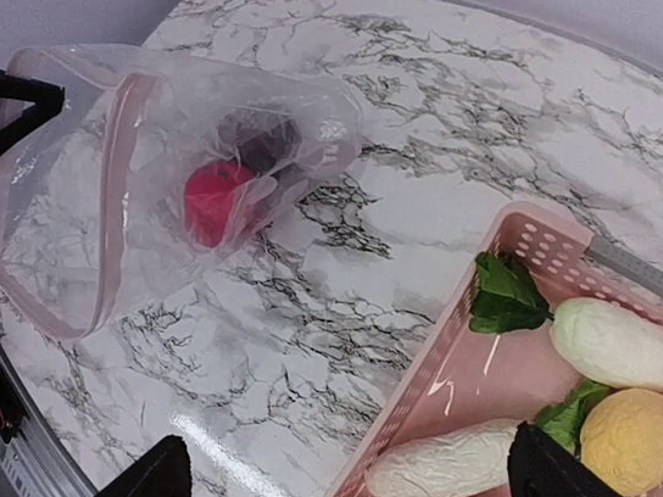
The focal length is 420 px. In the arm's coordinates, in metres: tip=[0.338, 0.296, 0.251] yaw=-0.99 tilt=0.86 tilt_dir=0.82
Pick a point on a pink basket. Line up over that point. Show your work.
Pink basket: pixel (445, 394)
Spot straight below the gripper: (424, 419)
Gap right in the image ~ 0.018 m
Gap up in the image ~ 0.020 m
Image right, in the arm's axes = (cos(yaw), sin(yaw)) = (cos(-0.99), sin(-0.99)) = (0.549, -0.836)
Image up, in the arm's axes = (-sin(yaw), cos(yaw)) = (0.836, 0.549)
Move = gap right * image right + gap up * image up = 0.018 * (0.549, -0.836) + 0.020 * (0.836, 0.549) = (0.027, -0.004) m
Target = tip + move = (0.338, 0.296) + (0.027, -0.004) = (0.365, 0.292) m
Length of the move = sqrt(0.027**2 + (-0.004)**2) = 0.027 m
Lined up to begin with (within 0.02 m)? 0.027 >= 0.02, so no
